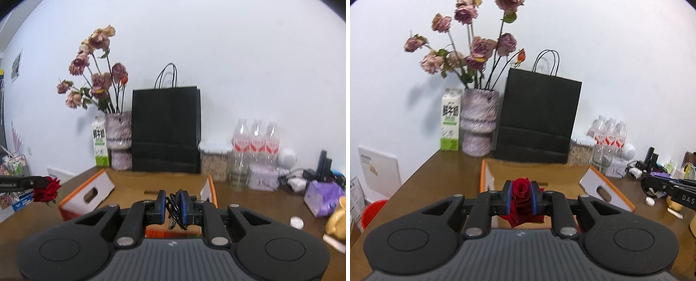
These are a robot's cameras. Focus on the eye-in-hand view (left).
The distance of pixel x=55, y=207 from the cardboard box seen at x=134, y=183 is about 26.7 centimetres.
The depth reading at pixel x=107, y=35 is 35.5 centimetres.
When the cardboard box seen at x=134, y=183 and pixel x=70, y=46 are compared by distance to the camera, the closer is the cardboard box seen at x=134, y=183.
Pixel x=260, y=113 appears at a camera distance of 53.6 centimetres.
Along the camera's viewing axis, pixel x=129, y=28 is 57.2 centimetres out.
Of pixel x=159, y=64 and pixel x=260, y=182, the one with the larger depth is pixel x=159, y=64.
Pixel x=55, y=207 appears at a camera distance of 37.0 centimetres.
